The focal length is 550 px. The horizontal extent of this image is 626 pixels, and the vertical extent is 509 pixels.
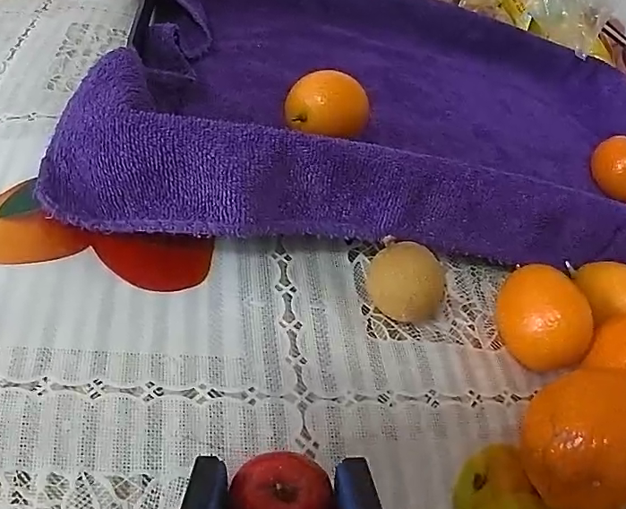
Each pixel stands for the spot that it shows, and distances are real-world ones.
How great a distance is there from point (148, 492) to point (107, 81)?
122mm

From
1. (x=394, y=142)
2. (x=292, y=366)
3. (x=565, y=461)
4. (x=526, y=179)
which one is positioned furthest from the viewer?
(x=394, y=142)

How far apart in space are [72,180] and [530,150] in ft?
0.760

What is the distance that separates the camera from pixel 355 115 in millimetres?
208

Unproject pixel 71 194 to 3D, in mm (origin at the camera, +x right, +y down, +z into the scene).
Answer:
(-75, -20, 160)

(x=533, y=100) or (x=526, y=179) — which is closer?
(x=526, y=179)

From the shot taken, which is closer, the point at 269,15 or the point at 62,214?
the point at 62,214

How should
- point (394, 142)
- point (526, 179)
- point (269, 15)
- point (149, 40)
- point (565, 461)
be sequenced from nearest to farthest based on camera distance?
point (565, 461) → point (526, 179) → point (149, 40) → point (394, 142) → point (269, 15)

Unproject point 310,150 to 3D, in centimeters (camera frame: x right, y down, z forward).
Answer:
(-0.1, -3.1, 16.1)

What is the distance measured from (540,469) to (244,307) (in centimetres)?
9.6

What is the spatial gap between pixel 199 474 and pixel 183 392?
36 millimetres

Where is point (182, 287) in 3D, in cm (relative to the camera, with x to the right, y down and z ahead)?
(-3.9, 0.9, 16.0)

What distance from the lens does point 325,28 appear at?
1.046ft

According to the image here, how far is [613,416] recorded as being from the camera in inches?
4.79

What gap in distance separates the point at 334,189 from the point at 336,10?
20.4cm

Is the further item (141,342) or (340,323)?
(340,323)

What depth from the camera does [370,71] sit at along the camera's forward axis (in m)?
0.291

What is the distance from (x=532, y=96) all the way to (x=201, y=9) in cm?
22.3

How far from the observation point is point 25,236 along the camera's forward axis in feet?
0.513

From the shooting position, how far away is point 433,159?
0.174 meters

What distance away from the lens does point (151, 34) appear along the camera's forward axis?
21.2 centimetres

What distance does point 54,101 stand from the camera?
0.208 meters

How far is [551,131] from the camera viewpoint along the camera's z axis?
1.024 ft
